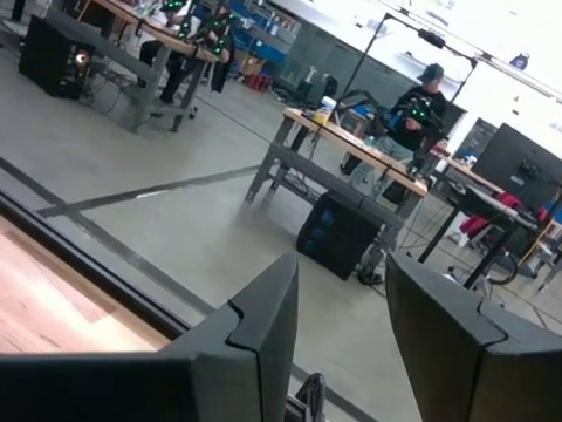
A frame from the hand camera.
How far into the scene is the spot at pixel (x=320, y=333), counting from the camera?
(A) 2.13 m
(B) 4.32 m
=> (A) 2.13 m
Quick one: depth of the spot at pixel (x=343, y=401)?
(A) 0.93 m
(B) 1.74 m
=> (B) 1.74 m
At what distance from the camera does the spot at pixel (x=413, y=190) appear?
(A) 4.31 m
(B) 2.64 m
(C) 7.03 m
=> (B) 2.64 m
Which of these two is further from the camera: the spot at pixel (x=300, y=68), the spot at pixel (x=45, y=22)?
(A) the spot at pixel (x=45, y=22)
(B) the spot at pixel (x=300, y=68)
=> (B) the spot at pixel (x=300, y=68)
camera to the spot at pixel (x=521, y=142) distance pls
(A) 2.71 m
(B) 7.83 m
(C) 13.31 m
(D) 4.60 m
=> (A) 2.71 m
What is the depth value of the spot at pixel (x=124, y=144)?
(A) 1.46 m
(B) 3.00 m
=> (B) 3.00 m
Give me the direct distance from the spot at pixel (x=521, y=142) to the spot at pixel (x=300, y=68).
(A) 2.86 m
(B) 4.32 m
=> (A) 2.86 m
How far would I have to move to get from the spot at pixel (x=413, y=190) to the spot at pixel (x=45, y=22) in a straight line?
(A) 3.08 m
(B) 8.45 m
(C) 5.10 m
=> (A) 3.08 m
